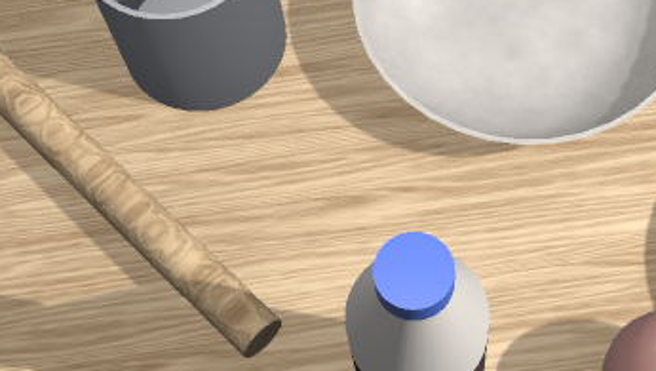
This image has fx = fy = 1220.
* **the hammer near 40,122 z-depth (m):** 0.655
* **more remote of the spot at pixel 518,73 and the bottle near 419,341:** spot at pixel 518,73
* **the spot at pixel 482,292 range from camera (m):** 0.492
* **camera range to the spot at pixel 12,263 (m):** 0.652
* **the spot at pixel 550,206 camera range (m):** 0.638
